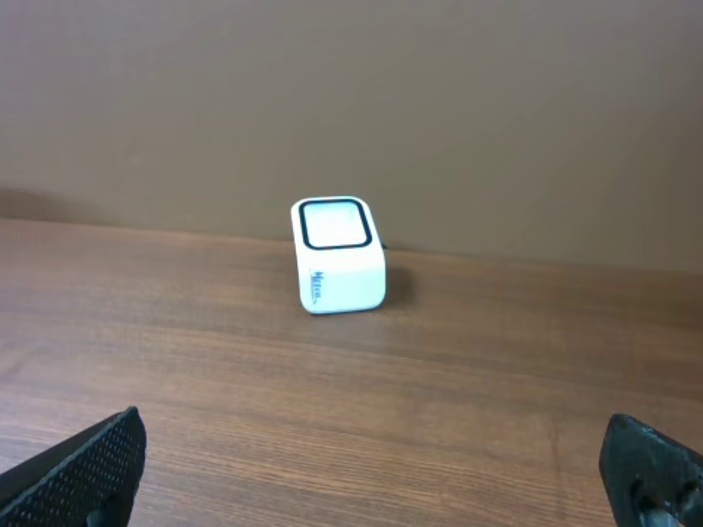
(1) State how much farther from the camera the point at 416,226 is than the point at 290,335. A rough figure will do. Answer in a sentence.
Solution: It's 162 millimetres farther away.
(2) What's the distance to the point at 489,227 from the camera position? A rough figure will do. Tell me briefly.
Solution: About 596 millimetres from the camera.
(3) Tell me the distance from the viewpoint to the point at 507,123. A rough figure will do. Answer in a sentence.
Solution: The camera is 537 millimetres from the point at 507,123.
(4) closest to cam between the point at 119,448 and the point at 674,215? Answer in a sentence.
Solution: The point at 119,448 is in front.
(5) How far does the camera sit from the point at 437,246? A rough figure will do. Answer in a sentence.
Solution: It's roughly 623 millimetres from the lens.
